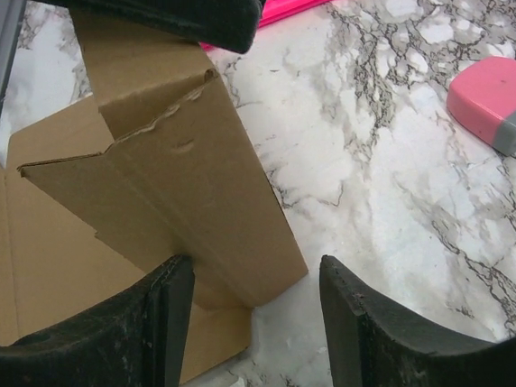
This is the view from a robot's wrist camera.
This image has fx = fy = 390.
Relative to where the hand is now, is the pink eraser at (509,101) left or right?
Right
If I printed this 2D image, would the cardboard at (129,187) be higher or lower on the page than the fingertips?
Higher
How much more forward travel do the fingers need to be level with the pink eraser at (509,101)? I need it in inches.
3.7 in
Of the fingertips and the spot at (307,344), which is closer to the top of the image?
The fingertips
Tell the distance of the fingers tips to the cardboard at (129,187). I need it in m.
0.058 m
